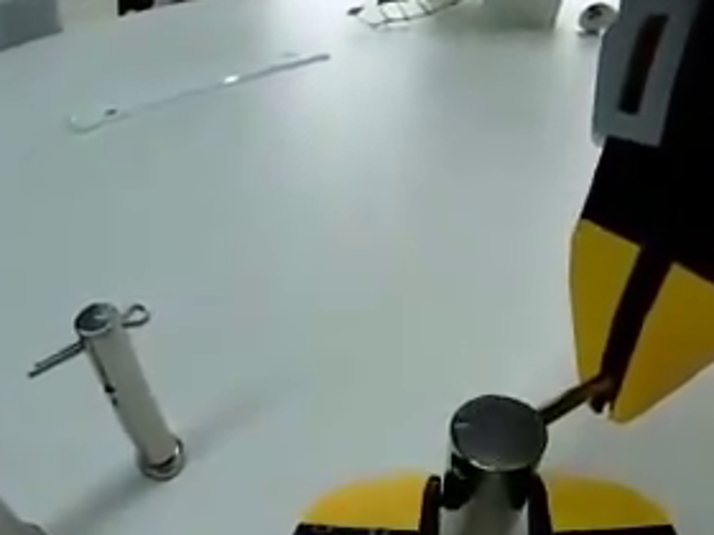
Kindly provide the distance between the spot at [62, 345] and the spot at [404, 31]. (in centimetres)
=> It's about 63.6 centimetres.
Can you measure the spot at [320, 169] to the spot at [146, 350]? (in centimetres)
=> Just about 17.2 centimetres.
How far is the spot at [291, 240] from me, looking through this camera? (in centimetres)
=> Somewhere near 27.2 centimetres.
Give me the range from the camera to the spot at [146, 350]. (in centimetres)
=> Close to 20.9 centimetres.
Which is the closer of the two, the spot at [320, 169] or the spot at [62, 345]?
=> The spot at [62, 345].
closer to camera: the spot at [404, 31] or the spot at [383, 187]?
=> The spot at [383, 187], I think.
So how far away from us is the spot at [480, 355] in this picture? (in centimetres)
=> Close to 20.5 centimetres.
